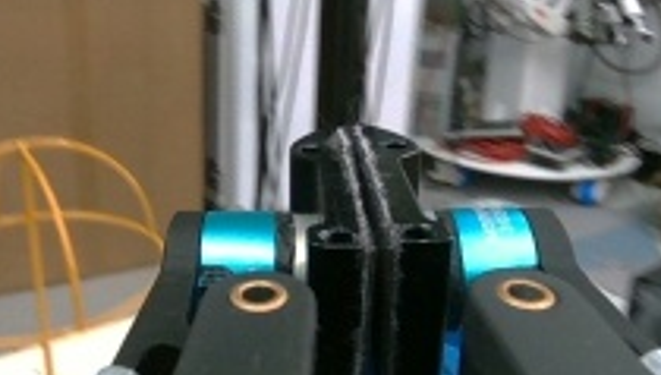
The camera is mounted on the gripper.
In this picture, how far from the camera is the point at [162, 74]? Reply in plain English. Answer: The camera sees the point at [162, 74] at a depth of 1.94 m.
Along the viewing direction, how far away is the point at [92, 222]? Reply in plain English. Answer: From the lens, the point at [92, 222] is about 2.01 m away.
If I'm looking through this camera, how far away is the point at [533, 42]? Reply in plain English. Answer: The z-distance from the camera to the point at [533, 42] is 2.94 m.
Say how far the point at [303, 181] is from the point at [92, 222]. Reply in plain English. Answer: The actual distance between the point at [303, 181] and the point at [92, 222] is close to 2.01 m.
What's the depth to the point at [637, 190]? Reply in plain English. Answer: From the viewpoint of this photo, the point at [637, 190] is 3.00 m away.
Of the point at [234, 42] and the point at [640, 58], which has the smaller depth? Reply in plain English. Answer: Between the point at [234, 42] and the point at [640, 58], the one that comes first in depth is the point at [234, 42].
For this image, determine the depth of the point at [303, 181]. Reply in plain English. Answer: From where the picture was taken, the point at [303, 181] is about 0.13 m away.
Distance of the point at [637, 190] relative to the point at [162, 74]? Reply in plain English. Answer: The 3D distance between the point at [162, 74] and the point at [637, 190] comes to 2.10 m.
